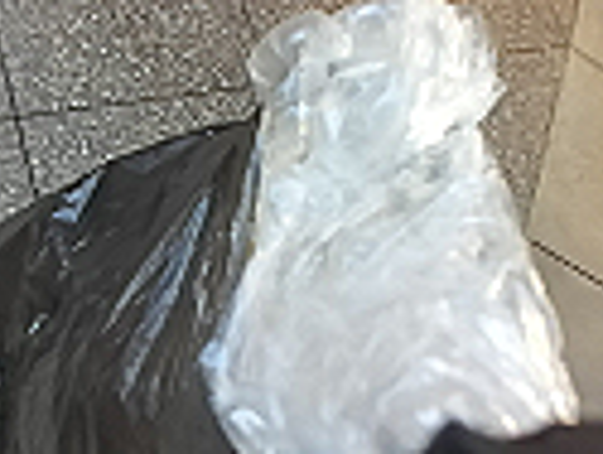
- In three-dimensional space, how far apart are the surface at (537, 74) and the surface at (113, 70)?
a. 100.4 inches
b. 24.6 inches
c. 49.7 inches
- c
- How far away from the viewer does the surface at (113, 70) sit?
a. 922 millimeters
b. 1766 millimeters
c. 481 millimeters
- a
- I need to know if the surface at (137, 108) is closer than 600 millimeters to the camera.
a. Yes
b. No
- b
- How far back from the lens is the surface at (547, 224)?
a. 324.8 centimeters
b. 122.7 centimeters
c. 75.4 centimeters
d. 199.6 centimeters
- b
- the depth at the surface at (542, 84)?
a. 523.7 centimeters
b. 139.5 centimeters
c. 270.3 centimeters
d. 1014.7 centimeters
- b
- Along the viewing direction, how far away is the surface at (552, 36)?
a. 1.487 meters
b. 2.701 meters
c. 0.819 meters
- a
